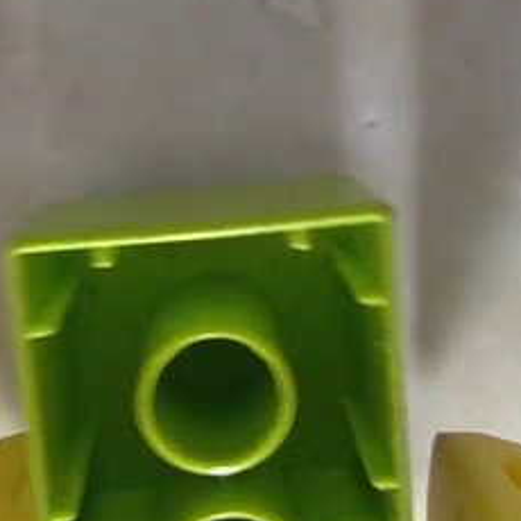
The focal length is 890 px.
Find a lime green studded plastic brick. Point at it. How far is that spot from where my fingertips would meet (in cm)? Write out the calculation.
Where the fingertips would meet: pixel (253, 477), depth: about 9.3 cm
Lime green studded plastic brick: pixel (209, 334), depth: about 7.8 cm
Ahead = object depth - fingertip depth = 7.8 - 9.3 = -1.5 cm
Right of the fingertips: about -0.4 cm
Down from the fingertips: about -1.8 cm
Distance = sqrt(ahead^2 + right^2 + down^2) = sqrt((-1.5)^2 + (-0.4)^2 + (-1.8)^2) = 2.4 cm
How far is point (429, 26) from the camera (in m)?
0.095
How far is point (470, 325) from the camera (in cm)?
9.8
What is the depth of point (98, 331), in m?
0.090
